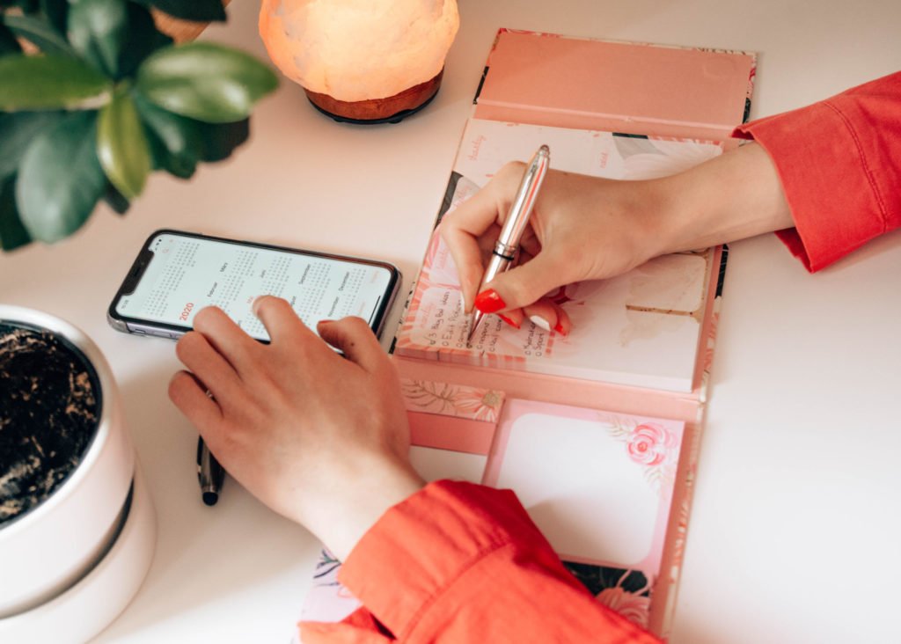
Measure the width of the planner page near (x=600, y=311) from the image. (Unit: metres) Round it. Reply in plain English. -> The estimated width of the planner page near (x=600, y=311) is 0.15 metres.
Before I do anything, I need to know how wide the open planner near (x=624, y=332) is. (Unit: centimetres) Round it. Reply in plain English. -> The physical width of the open planner near (x=624, y=332) comes out to 15 centimetres.
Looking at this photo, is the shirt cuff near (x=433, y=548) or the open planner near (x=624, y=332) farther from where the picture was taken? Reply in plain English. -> In this photo, of the shirt cuff near (x=433, y=548) and the open planner near (x=624, y=332), the more distant one is the open planner.
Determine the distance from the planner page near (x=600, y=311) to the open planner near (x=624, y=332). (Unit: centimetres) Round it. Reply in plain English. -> The estimated distance from the open planner near (x=624, y=332) to the planner page near (x=600, y=311) is 2 centimetres.
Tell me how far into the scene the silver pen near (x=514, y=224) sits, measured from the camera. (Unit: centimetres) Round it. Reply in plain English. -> The depth of the silver pen near (x=514, y=224) is 69 centimetres.
